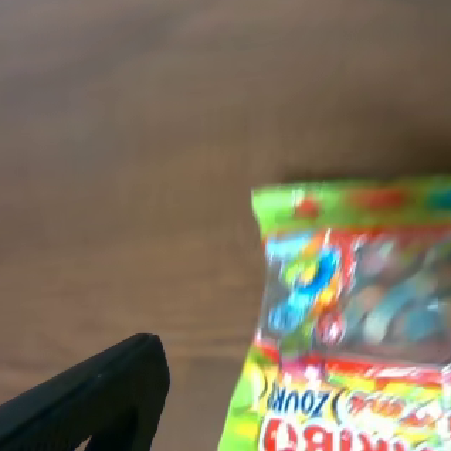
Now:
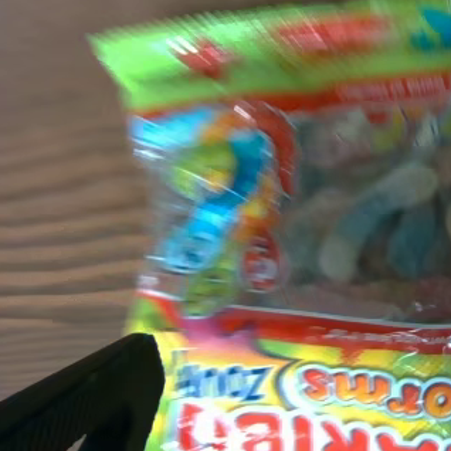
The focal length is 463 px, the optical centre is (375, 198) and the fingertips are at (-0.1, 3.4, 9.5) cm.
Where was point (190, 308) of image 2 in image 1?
[283, 353]
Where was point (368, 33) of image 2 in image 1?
[400, 198]
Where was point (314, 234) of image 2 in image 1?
[362, 311]
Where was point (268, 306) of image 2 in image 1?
[335, 352]
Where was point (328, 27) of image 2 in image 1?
[378, 194]
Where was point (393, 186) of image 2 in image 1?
[410, 285]
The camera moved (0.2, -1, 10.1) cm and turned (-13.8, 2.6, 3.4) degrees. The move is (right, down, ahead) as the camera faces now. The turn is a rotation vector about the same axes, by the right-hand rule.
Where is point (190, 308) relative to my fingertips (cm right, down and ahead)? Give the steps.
In image 1: (283, 353)
Lens distortion: small
With the camera's turn undone = (283, 353) rotated by (13.8, -2.6, -3.4) degrees = (272, 243)
Shift in x = 272 - 190 = 82 px
Pixels from centre = 272 - 375 = -103 px
Depth = (focal length * move right - pixels from centre * move ahead) / shift = (463 * 0.2 - (-103) * 10.1) / 82 = (92.6 - (-1040.3)) / 82 = 1132.9 / 82 = 13.8 cm
Right of the camera = (x - centre x) * depth / focal length = (190 - 375) * 13.8 / 463 = -5.5 cm
Down from the camera = (y - centre y) * depth / focal length = (308 - 198) * 13.8 / 463 = 3.3 cm
From the fingertips = (right, down, depth) - fingertips = (-5.5, 3.3, 13.8) - (-0.1, 3.4, 9.5) = (-5.4, -0.1, 4.3) cm
Between the fingers? no
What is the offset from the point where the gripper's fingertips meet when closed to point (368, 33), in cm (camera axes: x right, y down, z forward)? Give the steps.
In image 1: (400, 198)
Lens distortion: small
With the camera's turn undone = (400, 198) rotated by (13.8, -2.6, -3.4) degrees = (376, 83)
Shift in y = 83 - 33 = 50 px
Pixels from centre = 83 - 198 = -115 px
Depth = (focal length * move down - pixels from centre * move ahead) / shift = (463 * (-1) - (-115) * 10.1) / 50 = (-463 - (-1161.5)) / 50 = 698.5 / 50 = 14.0 cm
Right of the camera = (x - centre x) * depth / focal length = (368 - 375) * 14.0 / 463 = -0.2 cm
Down from the camera = (y - centre y) * depth / focal length = (33 - 198) * 14.0 / 463 = -5.0 cm
From the fingertips = (right, down, depth) - fingertips = (-0.2, -5.0, 14.0) - (-0.1, 3.4, 9.5) = (-0.1, -8.4, 4.5) cm
Between the fingers? no
